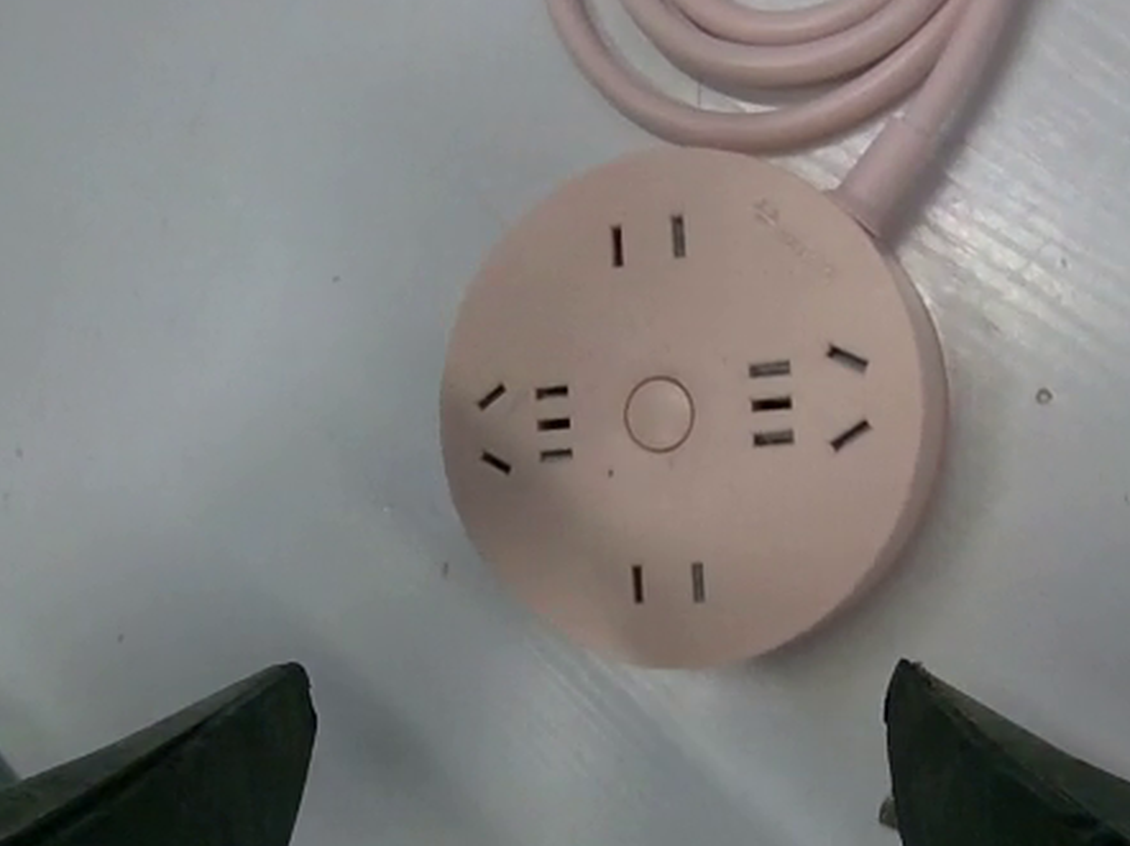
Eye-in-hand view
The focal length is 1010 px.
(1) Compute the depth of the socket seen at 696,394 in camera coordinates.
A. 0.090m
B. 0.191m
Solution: B.
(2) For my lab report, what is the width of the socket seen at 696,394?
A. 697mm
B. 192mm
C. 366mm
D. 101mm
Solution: D.
